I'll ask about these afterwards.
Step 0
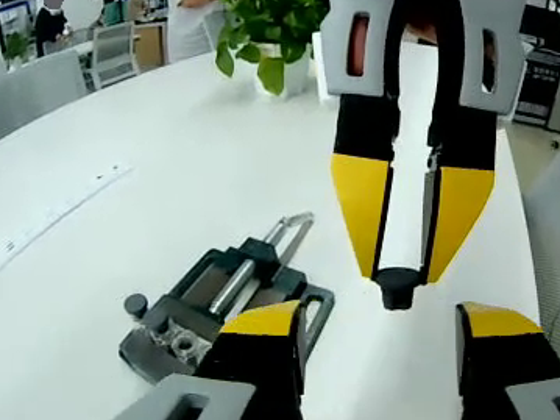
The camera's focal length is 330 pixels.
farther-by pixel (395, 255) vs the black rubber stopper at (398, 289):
197 mm
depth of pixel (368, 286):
284 mm
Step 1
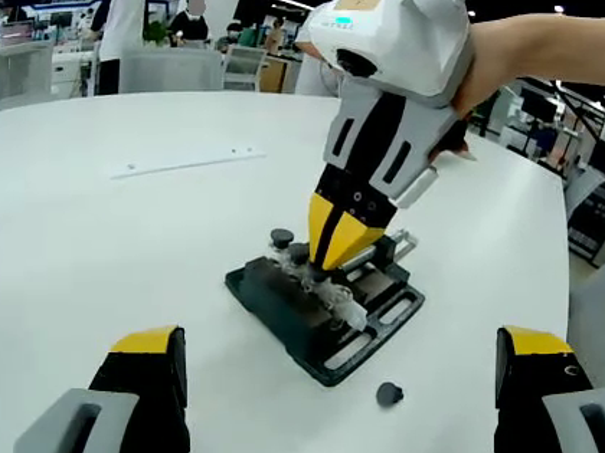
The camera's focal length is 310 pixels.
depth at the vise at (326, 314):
203 mm
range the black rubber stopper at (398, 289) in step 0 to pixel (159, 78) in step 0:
1106 mm
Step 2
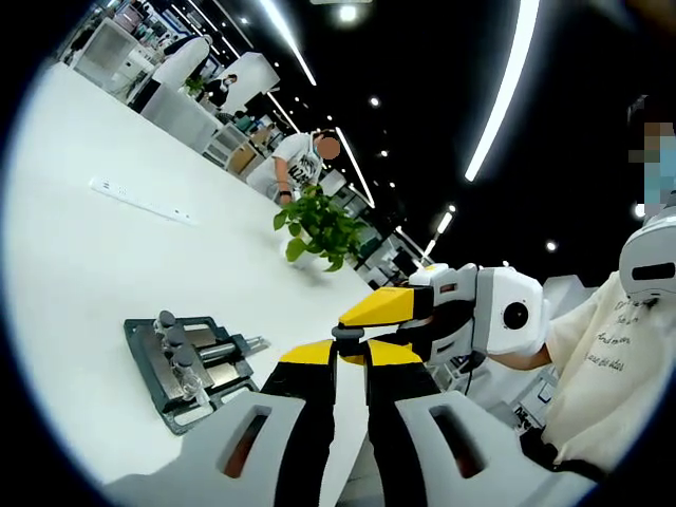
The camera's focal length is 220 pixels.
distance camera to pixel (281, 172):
1417 mm
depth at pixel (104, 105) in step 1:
697 mm
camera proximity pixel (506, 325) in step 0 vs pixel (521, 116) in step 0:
pixel (506, 325) in step 0
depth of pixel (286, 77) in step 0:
682 mm
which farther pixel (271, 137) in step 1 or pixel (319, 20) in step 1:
pixel (271, 137) in step 1
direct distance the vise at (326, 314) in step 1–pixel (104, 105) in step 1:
874 mm
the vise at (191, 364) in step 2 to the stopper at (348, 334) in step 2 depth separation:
30 mm
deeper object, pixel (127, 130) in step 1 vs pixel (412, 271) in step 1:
pixel (127, 130) in step 1
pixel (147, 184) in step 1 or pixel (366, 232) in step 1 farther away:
pixel (147, 184) in step 1
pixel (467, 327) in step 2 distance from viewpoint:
163 mm
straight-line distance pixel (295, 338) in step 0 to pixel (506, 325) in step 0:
63 mm
